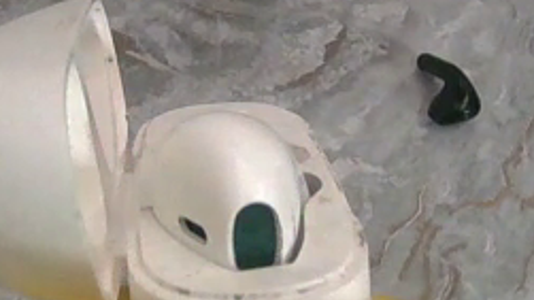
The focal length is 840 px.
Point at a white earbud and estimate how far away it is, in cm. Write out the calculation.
Position in the image: (224, 184)
Edges: (170, 131), (295, 256)
Apparent span = sqrt((295 - 170)**2 + (256 - 131)**2) = 177 px
Actual span ~ 1.5 cm
Distance = focal length * actual span / apparent span = 840 * 1.5 / 177 = 7.1 cm
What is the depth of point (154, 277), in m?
0.06
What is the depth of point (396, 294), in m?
0.23
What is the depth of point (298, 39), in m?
0.30
